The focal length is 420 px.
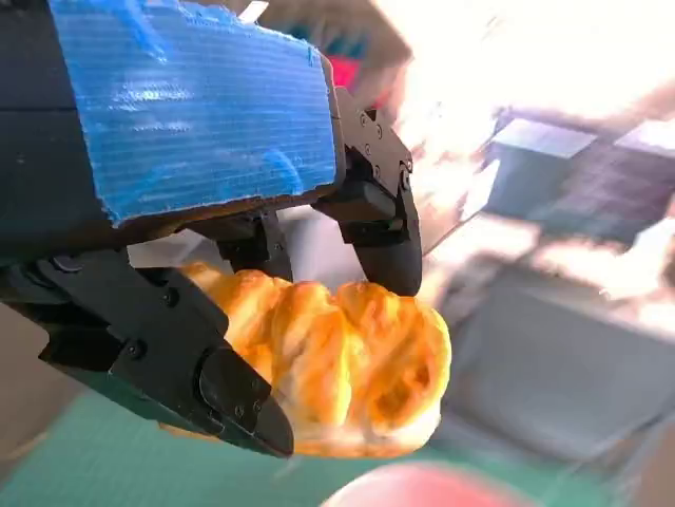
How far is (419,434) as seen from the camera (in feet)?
0.355

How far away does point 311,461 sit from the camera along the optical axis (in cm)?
38.8

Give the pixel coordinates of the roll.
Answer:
(349,370)
